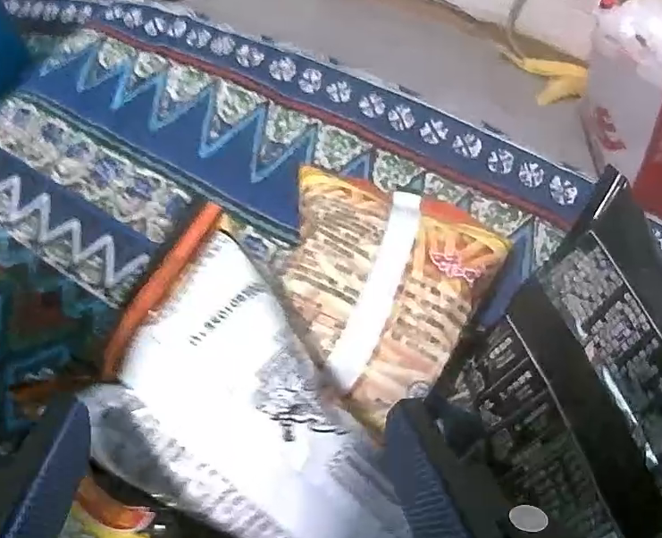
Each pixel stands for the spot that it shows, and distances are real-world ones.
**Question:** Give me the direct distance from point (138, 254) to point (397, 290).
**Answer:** 0.103 meters

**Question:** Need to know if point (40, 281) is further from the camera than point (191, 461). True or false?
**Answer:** true

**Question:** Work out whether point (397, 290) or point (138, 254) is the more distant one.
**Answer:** point (138, 254)

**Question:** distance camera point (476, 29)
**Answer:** 0.775 meters

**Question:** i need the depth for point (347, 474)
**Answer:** 0.118 meters

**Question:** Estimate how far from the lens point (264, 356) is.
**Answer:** 0.128 meters

